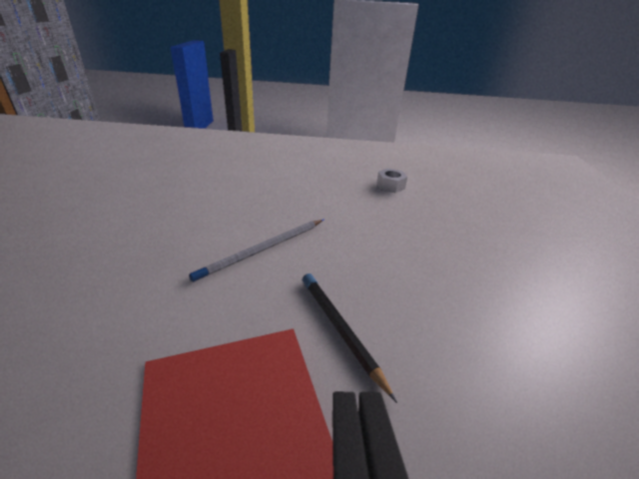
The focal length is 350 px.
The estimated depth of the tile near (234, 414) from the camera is 197 millimetres.
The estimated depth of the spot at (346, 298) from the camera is 279 millimetres.
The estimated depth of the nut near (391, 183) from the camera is 428 millimetres.
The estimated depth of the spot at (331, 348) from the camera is 240 millimetres.
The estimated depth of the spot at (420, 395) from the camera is 214 millimetres.
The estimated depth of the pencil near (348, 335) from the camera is 238 millimetres.
